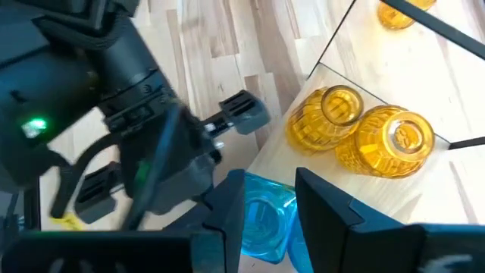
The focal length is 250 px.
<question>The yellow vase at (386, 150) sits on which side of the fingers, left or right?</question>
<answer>Right</answer>
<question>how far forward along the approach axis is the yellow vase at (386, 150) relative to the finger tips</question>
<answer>10.2 centimetres</answer>
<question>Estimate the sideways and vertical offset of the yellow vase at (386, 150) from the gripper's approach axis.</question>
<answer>11.2 centimetres to the right, 3.2 centimetres down</answer>
